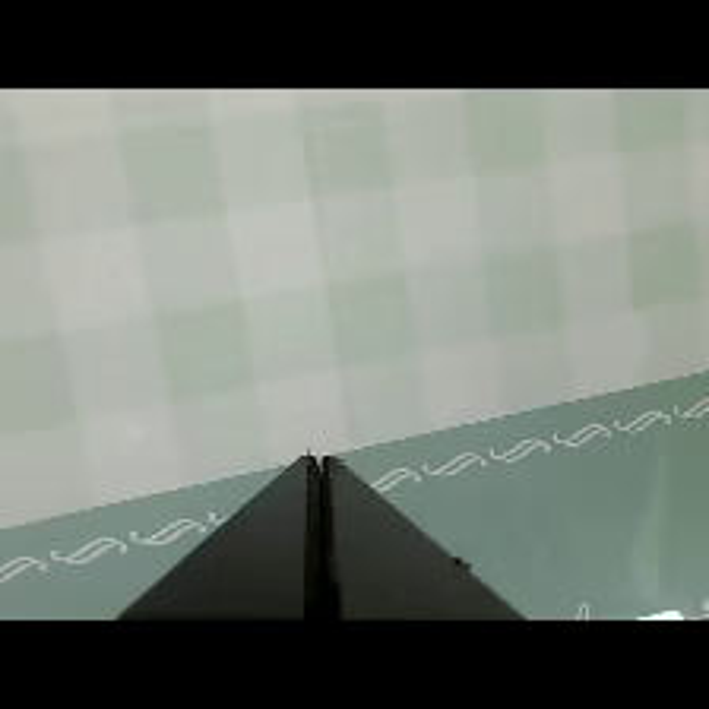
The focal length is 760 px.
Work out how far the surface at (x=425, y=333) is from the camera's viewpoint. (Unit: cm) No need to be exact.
The surface at (x=425, y=333) sits about 36 cm away.
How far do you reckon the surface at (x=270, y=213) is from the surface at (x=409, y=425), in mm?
About 119 mm.
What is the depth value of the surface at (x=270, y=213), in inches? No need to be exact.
Its depth is about 13 in.
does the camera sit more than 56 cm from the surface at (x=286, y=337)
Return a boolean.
False
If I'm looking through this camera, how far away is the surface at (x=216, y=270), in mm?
Close to 337 mm.
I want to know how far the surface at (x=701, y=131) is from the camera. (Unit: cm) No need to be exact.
Its depth is about 39 cm.
